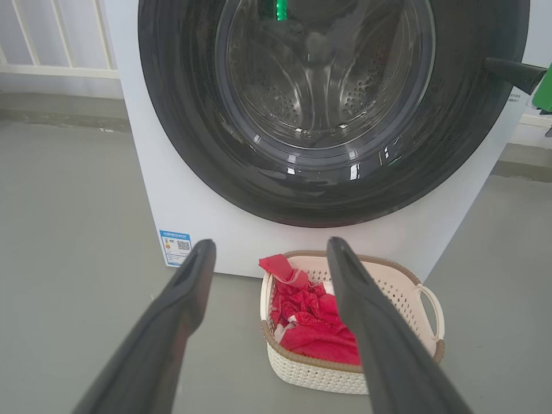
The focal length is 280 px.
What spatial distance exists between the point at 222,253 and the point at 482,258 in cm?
75.0

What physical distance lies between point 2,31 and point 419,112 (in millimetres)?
1826

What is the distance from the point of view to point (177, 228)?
1.960 feet

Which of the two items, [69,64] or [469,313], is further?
[69,64]

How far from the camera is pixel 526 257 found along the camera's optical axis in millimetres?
825

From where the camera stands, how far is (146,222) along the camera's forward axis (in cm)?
83.6

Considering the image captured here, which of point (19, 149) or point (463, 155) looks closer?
point (463, 155)

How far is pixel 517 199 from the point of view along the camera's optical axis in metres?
1.102

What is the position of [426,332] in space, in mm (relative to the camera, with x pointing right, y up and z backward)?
(258, -214, -462)

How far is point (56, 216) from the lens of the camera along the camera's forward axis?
33.11 inches

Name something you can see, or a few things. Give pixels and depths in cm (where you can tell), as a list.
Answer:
- white railing (29, 68): 131.8 cm
- glass (323, 75)

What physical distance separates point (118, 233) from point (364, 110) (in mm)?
725

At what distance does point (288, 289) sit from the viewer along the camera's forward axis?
54.7 cm

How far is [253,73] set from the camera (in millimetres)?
447

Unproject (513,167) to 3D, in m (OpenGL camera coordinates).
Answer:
(1.066, 0.180, -1.240)

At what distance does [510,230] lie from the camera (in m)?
0.930

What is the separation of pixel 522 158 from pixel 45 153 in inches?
83.93

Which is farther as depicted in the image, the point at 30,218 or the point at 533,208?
the point at 533,208
